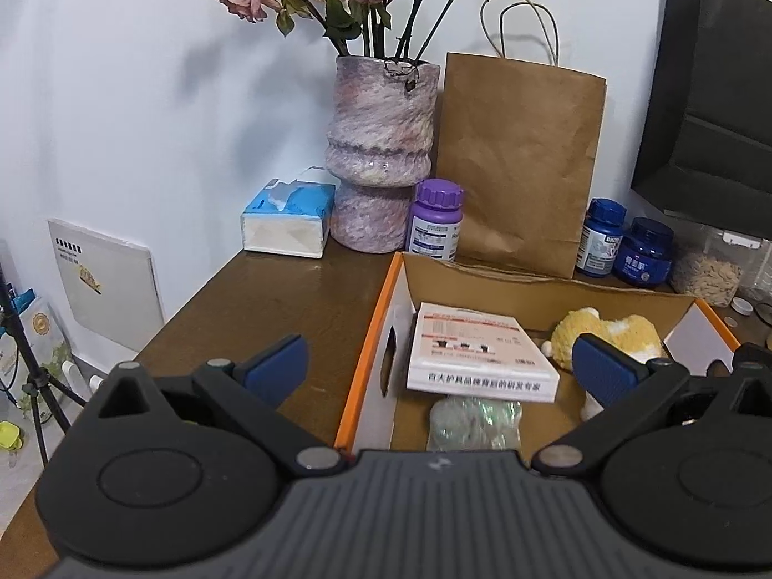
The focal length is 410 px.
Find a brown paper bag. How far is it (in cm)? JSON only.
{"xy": [519, 124], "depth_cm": 48.1}
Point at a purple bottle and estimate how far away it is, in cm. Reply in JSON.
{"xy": [436, 212], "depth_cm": 48.2}
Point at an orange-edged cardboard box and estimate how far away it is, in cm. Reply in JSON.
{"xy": [383, 414], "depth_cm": 25.6}
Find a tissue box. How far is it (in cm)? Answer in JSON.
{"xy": [288, 219], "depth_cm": 46.3}
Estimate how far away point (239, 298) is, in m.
0.388
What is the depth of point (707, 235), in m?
0.477
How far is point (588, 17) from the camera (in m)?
0.481
